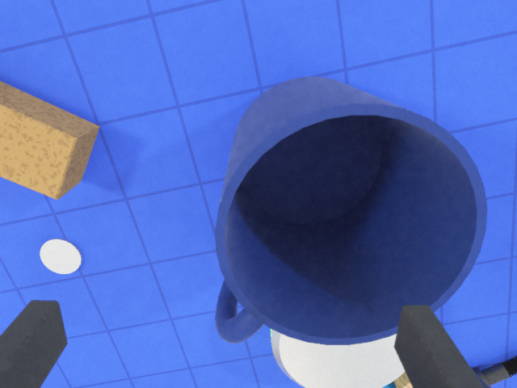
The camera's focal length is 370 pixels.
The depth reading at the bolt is 0.243 m.
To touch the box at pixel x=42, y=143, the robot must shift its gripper 0.089 m to the left, 0.021 m up and 0.092 m forward.
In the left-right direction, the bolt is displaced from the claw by 0.165 m to the right.
